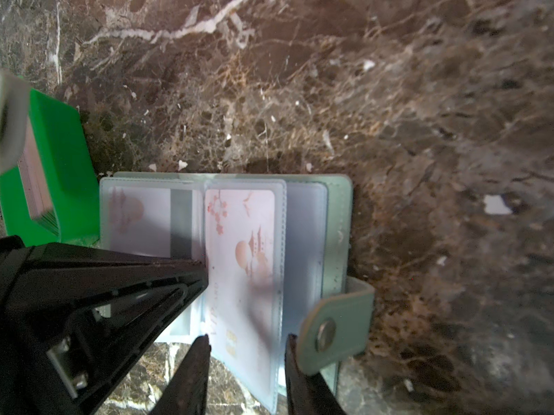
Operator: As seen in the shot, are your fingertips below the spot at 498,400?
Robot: nope
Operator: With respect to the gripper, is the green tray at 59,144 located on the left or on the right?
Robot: left
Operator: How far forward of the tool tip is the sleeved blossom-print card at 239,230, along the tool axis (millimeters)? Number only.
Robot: 38
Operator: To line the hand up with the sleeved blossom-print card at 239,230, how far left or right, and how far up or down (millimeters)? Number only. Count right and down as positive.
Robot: [-1, -30]
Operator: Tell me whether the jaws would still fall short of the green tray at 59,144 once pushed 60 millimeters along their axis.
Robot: yep
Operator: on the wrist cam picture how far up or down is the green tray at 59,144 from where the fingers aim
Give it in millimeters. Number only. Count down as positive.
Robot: -53
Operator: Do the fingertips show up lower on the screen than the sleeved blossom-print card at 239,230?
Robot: yep
